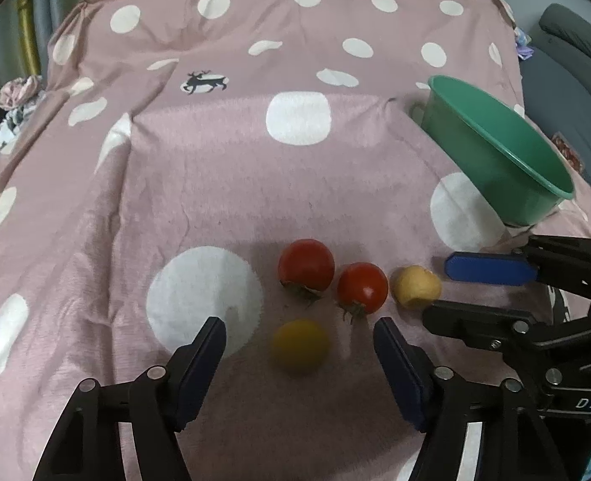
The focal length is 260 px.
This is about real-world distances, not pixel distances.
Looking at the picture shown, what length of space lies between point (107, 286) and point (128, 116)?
0.163 metres

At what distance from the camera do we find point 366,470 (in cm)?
8.2

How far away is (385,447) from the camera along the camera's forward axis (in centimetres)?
8.9

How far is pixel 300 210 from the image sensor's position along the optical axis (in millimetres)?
182

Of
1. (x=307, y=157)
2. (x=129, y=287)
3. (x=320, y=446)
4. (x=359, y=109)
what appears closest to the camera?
(x=320, y=446)

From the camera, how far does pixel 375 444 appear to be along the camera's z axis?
0.297ft

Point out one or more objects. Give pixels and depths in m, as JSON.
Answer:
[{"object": "yellow tomato", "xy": [301, 344], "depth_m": 0.108}, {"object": "green bowl", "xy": [512, 167], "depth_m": 0.144}]

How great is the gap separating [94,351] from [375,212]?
19.7 cm

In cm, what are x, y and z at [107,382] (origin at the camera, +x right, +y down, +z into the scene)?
(-9.0, 6.6, 8.5)

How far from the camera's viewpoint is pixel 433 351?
0.124 metres

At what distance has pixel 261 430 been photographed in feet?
0.317

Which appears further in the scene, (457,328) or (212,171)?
(212,171)

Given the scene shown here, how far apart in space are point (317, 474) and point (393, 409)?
0.050m

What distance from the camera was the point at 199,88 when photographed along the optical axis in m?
0.285

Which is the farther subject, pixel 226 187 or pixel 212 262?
pixel 226 187

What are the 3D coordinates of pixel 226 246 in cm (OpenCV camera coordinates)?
(-4.3, 0.4, 15.8)

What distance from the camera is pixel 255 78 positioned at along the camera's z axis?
12.26 inches

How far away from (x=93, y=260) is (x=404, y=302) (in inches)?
6.91
